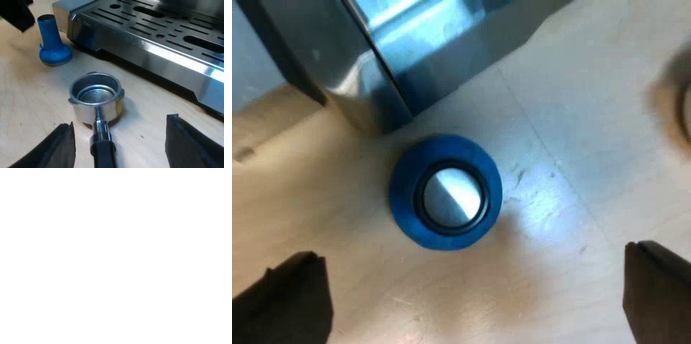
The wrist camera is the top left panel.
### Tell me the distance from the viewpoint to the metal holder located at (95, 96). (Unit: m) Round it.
0.27

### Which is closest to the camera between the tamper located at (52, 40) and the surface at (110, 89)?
surface at (110, 89)

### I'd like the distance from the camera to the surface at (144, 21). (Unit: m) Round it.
0.32

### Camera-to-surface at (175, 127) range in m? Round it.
0.10

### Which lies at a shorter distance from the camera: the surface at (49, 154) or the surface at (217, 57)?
surface at (49, 154)

